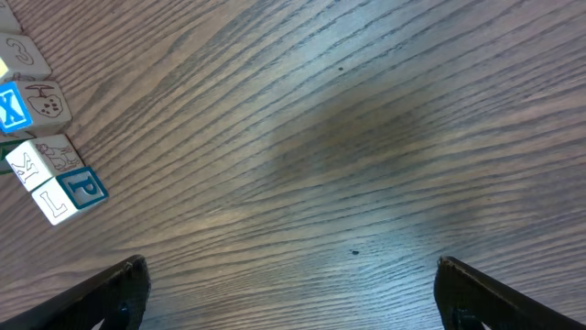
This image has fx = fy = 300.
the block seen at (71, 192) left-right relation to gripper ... left
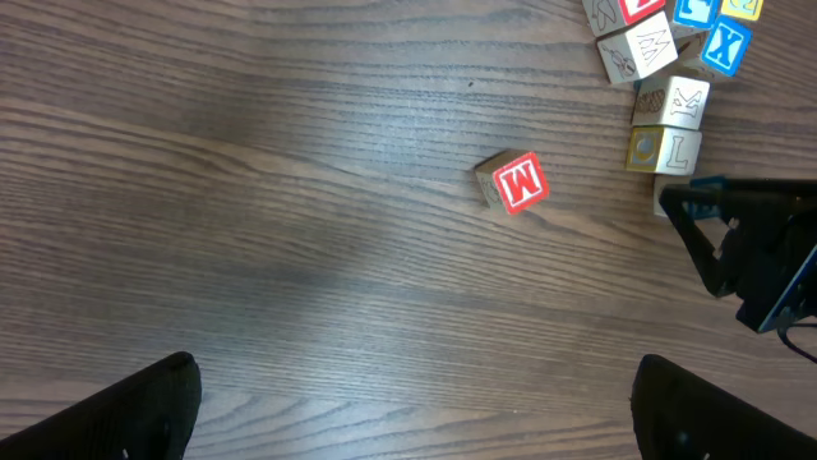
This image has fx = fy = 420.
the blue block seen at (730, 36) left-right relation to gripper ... right
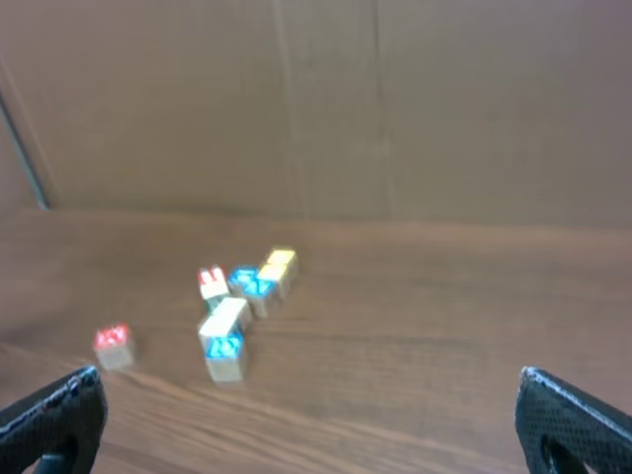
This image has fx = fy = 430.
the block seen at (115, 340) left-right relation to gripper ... left
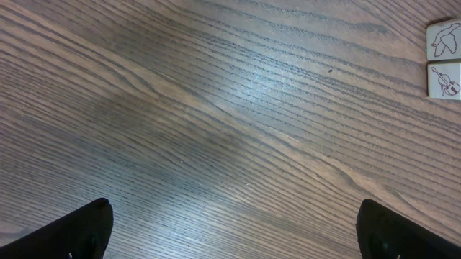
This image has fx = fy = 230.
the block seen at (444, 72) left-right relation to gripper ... right
